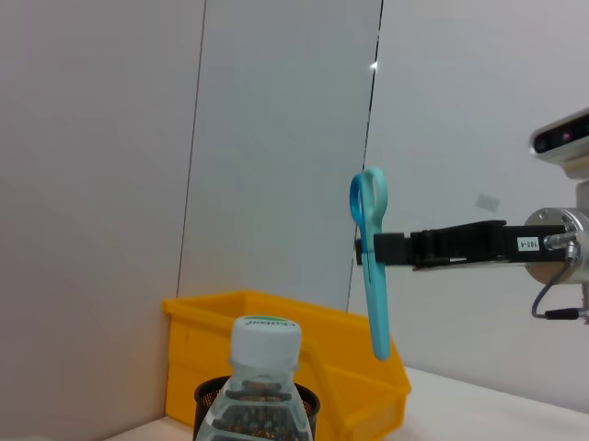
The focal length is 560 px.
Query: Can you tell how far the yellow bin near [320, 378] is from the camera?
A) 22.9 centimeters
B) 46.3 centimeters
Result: B) 46.3 centimeters
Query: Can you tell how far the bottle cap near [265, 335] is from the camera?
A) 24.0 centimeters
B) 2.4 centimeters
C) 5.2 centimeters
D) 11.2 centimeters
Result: A) 24.0 centimeters
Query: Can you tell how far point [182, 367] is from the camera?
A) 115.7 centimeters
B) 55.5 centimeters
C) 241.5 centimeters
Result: B) 55.5 centimeters
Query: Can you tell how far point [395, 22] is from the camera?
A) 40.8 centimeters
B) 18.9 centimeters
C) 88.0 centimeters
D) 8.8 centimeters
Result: C) 88.0 centimeters
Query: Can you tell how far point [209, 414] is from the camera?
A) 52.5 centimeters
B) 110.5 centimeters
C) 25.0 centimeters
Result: C) 25.0 centimeters
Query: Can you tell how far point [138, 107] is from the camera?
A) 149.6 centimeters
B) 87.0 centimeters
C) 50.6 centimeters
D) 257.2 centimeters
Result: C) 50.6 centimeters
